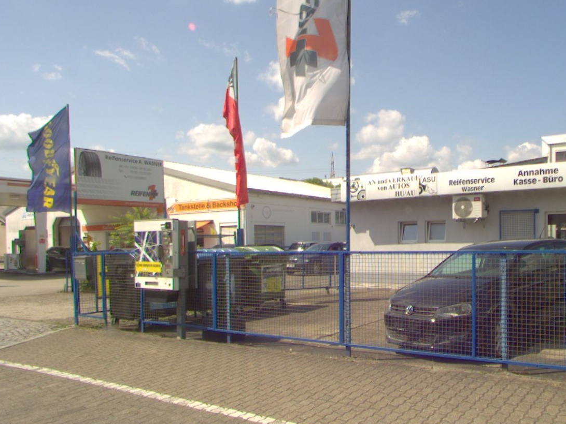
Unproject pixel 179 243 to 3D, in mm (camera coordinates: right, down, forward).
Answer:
(-1497, 458, 7916)

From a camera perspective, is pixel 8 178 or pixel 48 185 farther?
pixel 8 178

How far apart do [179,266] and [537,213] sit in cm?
1010

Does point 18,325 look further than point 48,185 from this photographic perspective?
No

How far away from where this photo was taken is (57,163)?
18.5 m

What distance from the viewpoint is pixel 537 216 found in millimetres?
13232

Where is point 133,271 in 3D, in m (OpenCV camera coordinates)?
(-2.52, 1.00, 9.21)

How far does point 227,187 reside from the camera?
31916mm

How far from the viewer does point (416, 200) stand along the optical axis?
15.7 metres

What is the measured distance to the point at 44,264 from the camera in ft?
100

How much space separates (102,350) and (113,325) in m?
2.99

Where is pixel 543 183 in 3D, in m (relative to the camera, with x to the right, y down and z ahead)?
(6.82, -0.75, 12.54)

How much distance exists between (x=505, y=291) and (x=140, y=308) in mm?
6363

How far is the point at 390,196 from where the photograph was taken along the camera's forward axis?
15.5 meters

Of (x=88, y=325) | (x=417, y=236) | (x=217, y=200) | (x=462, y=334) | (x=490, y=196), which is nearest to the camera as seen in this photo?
(x=462, y=334)

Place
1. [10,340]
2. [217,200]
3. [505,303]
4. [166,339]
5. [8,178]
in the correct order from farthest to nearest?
[217,200] → [8,178] → [10,340] → [166,339] → [505,303]

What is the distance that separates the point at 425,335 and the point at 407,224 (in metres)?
10.9

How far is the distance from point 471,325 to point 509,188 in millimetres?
9254

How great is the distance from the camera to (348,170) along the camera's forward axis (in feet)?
20.5

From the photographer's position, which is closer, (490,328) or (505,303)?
(505,303)

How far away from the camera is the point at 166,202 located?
462 inches

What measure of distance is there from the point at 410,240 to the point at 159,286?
9827 millimetres

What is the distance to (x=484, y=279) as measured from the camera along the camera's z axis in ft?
16.5
